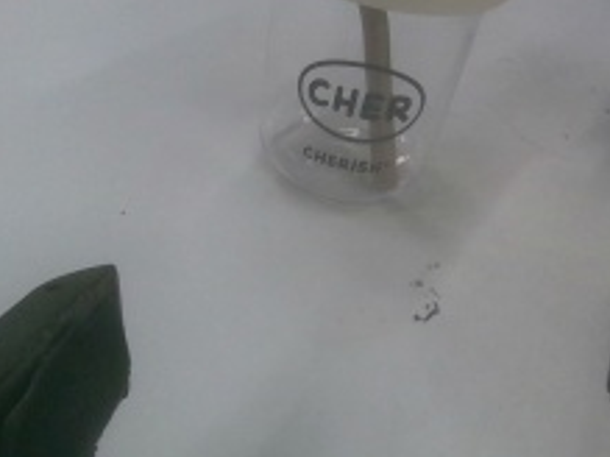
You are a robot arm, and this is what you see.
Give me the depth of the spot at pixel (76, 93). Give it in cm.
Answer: about 27.2 centimeters
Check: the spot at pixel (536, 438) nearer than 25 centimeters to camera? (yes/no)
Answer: yes
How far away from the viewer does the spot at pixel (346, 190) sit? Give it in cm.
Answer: about 23.1 centimeters
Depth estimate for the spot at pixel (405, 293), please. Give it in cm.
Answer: about 21.4 centimeters
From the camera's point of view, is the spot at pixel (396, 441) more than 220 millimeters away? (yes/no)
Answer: no
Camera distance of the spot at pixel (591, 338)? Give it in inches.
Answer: about 8.3 inches
